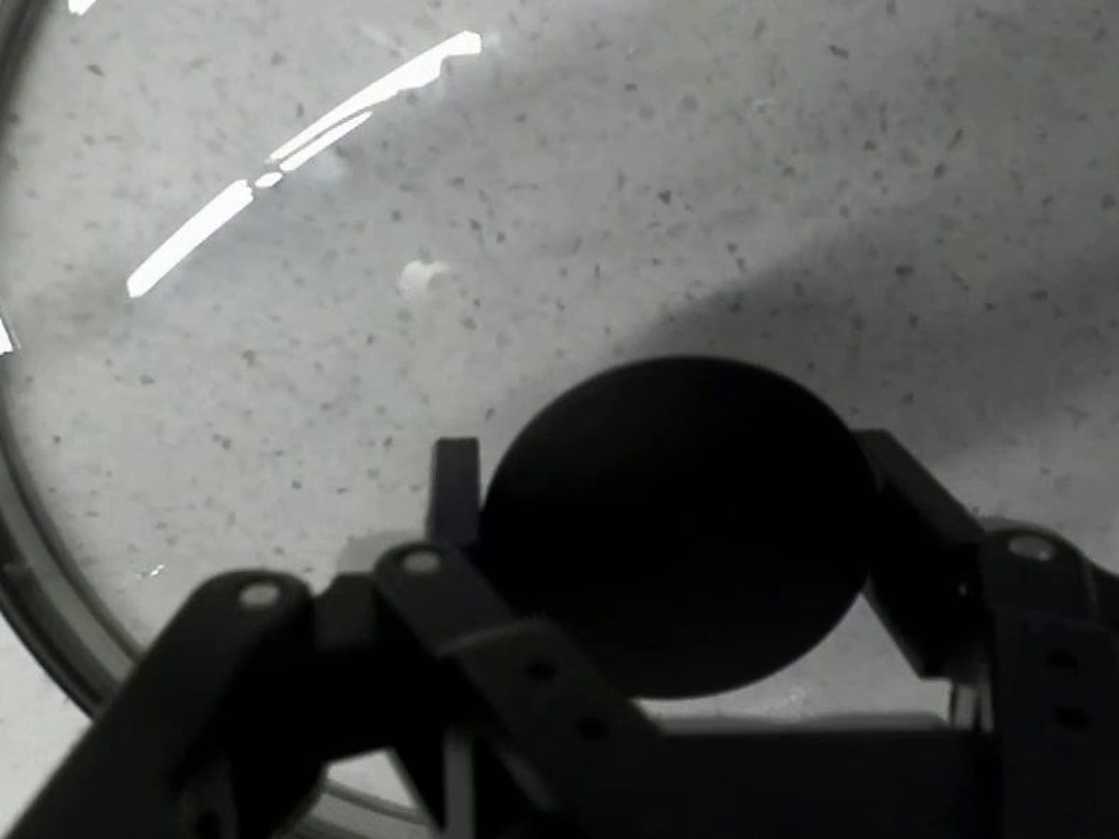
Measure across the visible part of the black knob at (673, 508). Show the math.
Real size ≈ 5.3 cm
Edge pixels: (545, 407), (829, 632)
Apparent size = √((829 - 545)² + (632 - 407)²) = 362 px
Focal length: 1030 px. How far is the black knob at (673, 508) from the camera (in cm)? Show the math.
Depth = focal length × real size / apparent size = 1030 × 5.3 / 362 = 15.1 cm
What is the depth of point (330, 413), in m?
0.22
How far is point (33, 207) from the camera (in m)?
0.20
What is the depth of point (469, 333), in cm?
20.8
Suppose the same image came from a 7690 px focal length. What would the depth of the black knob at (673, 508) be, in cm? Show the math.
Depth = focal length × real size / apparent size = 7690 × 5.3 / 362 = 112.6 cm
